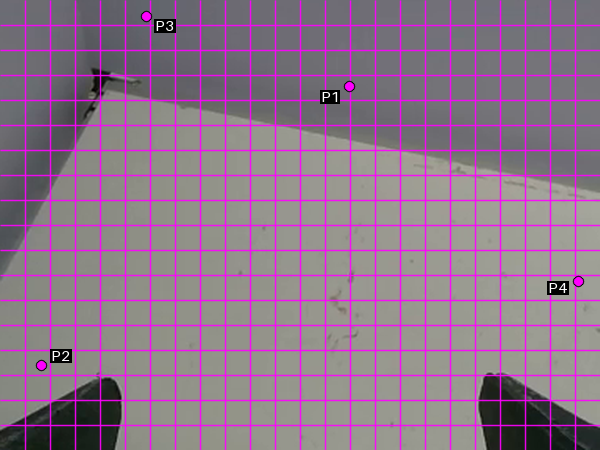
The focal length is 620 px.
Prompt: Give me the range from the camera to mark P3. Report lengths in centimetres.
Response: 70.4 cm

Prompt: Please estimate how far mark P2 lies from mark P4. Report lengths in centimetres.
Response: 52.3 cm

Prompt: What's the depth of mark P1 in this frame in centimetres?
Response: 72.0 cm

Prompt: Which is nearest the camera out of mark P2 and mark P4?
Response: Mark P2

